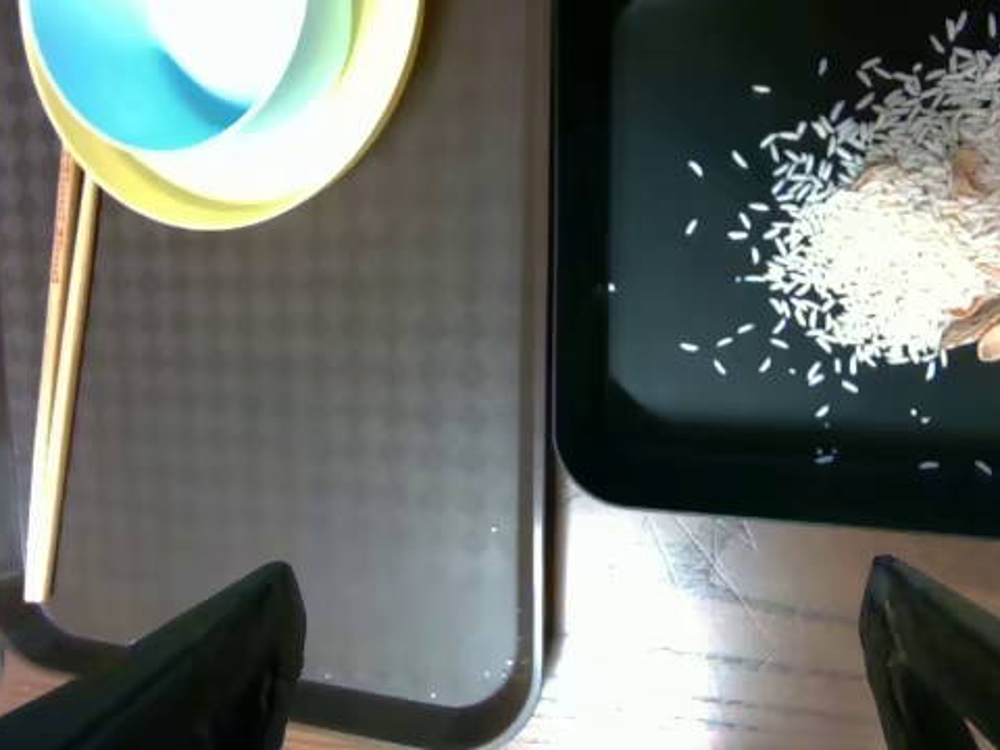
Operator: Camera-to-yellow-green plate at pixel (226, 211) range? (Unit: mm) Roughly is fine. Return JSON.
Robot: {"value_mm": 281}
Operator: From the tips of the fingers, how far is it to the black tray at pixel (684, 438)? (Unit: mm) Roughly is fine. Return JSON.
Robot: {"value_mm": 165}
Operator: Do we move right or left to line up with the yellow-green plate? Return JSON.
Robot: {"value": "left"}
